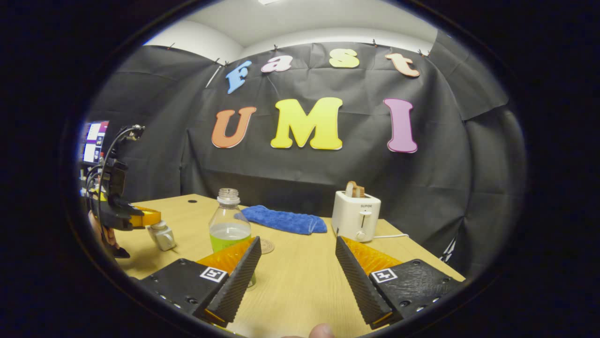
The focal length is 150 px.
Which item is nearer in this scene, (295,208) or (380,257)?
(380,257)

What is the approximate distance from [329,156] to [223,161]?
0.614 m

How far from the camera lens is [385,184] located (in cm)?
58.6

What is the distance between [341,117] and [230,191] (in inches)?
25.22

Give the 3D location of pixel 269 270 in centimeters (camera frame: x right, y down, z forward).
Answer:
(-7.3, 24.9, 26.5)

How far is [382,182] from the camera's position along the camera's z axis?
58.9 cm

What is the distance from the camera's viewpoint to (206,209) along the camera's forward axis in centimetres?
60.4

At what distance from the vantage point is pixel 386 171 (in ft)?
1.903

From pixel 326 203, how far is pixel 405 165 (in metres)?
0.415

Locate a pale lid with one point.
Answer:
(160, 226)

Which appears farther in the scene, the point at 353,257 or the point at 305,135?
the point at 305,135

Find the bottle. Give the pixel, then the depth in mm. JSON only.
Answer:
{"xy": [228, 220], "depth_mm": 175}

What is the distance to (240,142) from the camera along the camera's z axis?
2.637ft

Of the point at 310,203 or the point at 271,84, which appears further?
the point at 271,84

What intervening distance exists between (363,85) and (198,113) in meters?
1.261

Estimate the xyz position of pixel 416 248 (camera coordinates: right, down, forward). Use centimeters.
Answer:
(37.0, 27.3, 31.3)

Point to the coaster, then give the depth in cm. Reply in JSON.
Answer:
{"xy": [266, 245], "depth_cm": 38.4}

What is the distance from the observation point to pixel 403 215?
55.1 centimetres

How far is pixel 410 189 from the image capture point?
53.8cm

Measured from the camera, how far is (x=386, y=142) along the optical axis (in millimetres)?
571
